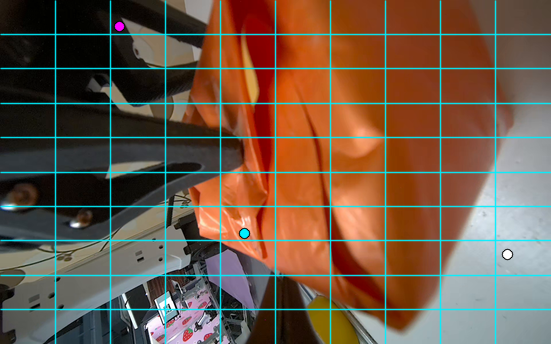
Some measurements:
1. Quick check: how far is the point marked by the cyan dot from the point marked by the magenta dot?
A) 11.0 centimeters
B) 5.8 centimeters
A
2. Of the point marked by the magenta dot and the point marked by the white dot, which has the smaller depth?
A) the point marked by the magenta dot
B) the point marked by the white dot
A
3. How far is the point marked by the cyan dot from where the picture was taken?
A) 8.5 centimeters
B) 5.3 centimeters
A
